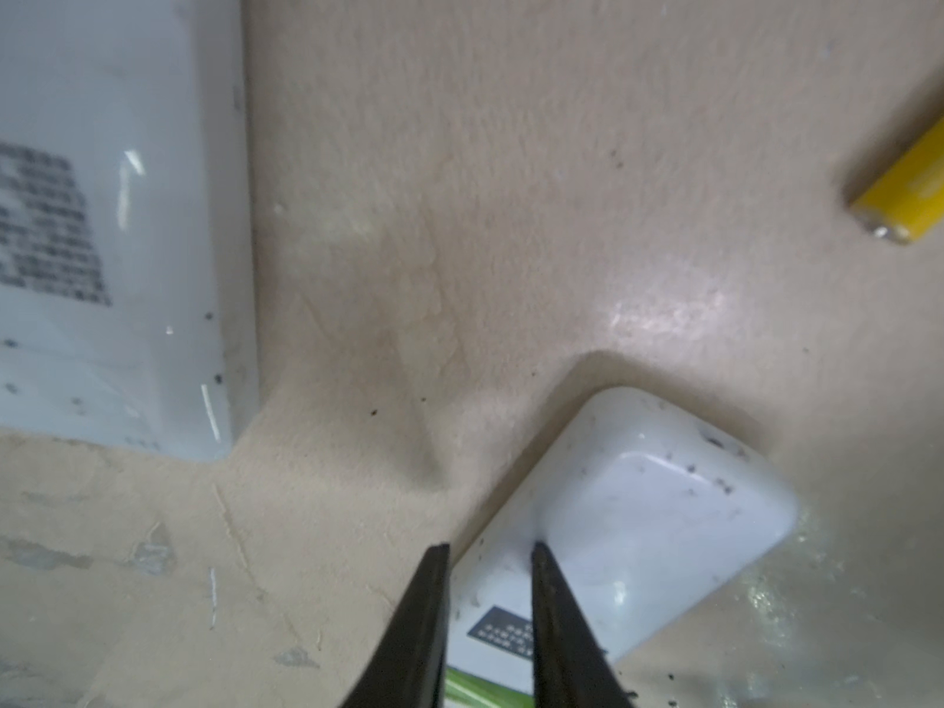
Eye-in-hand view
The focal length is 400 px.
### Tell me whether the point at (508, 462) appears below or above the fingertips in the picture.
Above.

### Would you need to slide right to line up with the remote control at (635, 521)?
Yes.

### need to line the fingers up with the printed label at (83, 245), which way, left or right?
left

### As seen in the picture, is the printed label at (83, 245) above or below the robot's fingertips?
Above.

